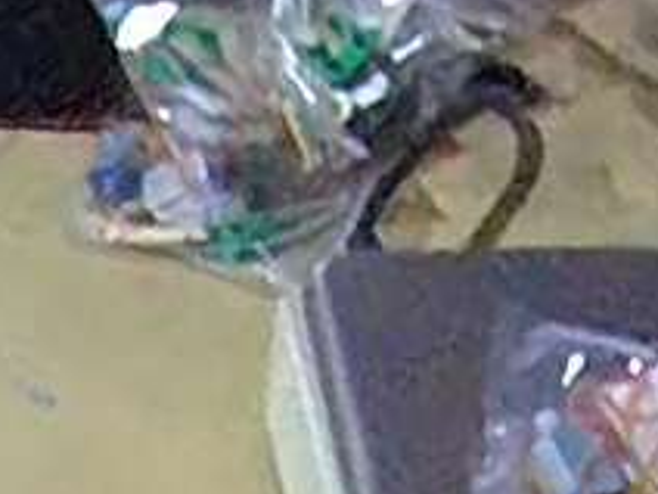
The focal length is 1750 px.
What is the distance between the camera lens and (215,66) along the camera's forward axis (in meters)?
0.659

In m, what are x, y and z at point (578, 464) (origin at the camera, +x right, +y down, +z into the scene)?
(0.063, 0.056, 0.452)

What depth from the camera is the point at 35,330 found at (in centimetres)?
59.7

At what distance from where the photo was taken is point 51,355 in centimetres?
58.8

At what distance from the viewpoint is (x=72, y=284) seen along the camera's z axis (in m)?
0.614

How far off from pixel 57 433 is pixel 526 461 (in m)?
0.174

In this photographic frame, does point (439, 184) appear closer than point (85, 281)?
No

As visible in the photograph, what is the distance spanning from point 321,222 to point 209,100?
0.204 ft

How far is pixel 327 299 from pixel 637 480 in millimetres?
113

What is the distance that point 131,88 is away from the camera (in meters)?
0.667

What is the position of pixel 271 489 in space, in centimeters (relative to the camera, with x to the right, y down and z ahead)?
(-1.8, 7.5, 54.4)

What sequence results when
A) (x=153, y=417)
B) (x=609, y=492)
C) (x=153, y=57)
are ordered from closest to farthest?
1. (x=609, y=492)
2. (x=153, y=417)
3. (x=153, y=57)

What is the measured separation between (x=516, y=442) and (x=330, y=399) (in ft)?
0.208

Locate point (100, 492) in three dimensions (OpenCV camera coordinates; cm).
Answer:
(-7.1, 7.7, 54.4)

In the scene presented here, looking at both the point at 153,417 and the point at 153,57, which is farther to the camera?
the point at 153,57

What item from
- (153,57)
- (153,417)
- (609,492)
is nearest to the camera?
(609,492)

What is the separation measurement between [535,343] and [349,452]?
59 mm

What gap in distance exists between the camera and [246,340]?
1.951 feet

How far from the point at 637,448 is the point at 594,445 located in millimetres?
11

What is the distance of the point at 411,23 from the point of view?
2.341ft

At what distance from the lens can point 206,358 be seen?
59.1 cm

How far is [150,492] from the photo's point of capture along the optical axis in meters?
0.545
